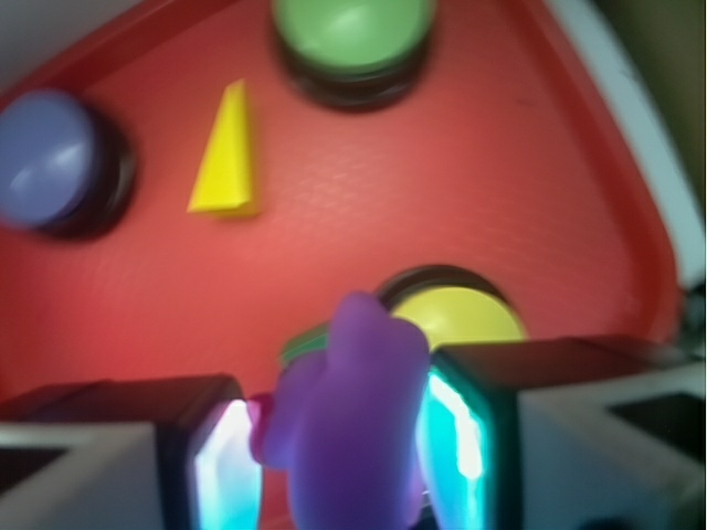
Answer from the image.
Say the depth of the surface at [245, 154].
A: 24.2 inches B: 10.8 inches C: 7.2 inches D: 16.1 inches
C: 7.2 inches
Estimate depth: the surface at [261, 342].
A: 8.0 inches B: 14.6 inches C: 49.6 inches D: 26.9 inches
A: 8.0 inches
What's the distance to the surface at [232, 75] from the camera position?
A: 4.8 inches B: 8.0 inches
B: 8.0 inches
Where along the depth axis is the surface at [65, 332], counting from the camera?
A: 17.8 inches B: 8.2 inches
B: 8.2 inches
